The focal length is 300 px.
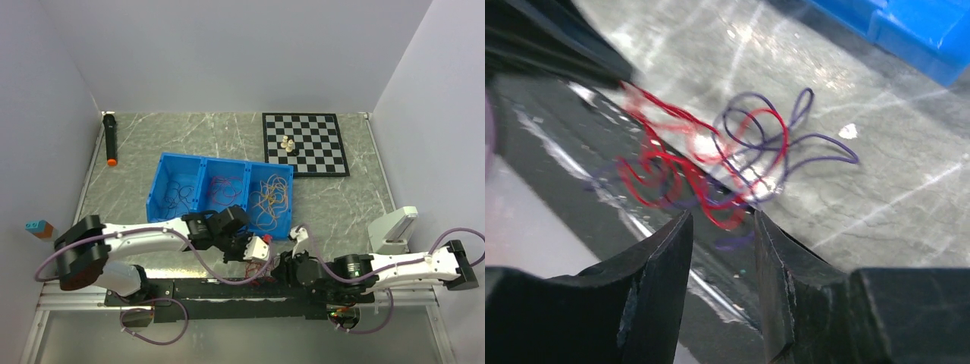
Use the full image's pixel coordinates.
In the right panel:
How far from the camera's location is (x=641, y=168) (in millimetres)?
236

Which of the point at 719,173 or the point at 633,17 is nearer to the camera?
the point at 719,173

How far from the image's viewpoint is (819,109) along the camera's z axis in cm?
18.0

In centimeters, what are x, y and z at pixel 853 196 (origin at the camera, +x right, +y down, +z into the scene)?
(7.0, 0.9, 17.4)

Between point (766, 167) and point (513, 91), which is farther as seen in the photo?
point (513, 91)

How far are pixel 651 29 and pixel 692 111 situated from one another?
0.077 metres

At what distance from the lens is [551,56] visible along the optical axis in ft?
0.376

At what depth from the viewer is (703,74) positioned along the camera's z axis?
0.212 m

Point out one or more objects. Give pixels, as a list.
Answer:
- dark purple strands (823,158)

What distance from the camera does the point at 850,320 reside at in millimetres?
36

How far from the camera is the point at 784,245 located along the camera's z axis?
9.7 centimetres

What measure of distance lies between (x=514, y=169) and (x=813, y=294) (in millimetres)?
346

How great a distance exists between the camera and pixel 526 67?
114 mm

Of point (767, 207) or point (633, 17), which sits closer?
point (767, 207)

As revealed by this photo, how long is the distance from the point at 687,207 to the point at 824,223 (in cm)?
9.7

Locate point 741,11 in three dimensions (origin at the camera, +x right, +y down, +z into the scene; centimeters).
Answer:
(0.5, -11.4, 19.9)

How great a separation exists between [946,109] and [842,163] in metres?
0.058

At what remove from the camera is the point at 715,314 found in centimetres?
20.8
